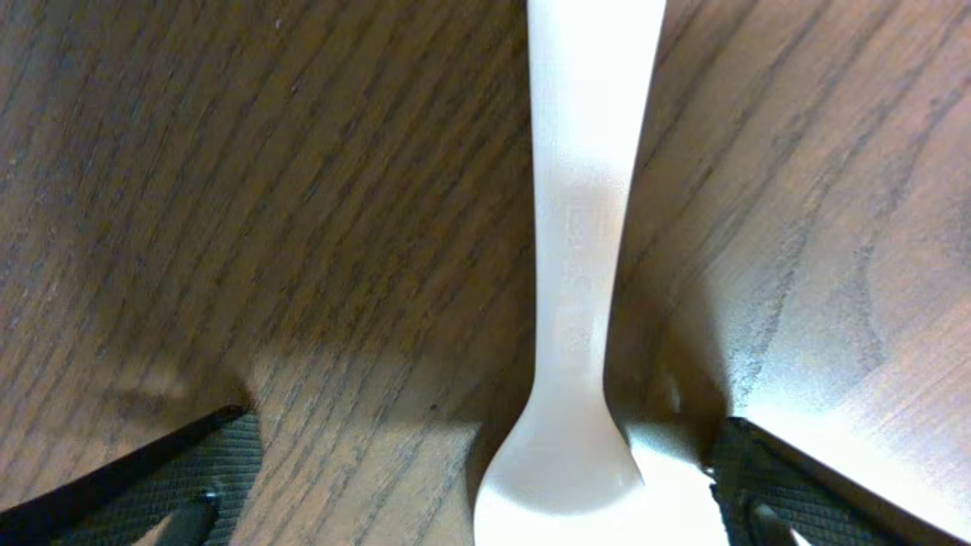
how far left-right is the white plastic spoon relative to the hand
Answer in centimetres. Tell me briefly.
Close to 1.5 cm to the right.
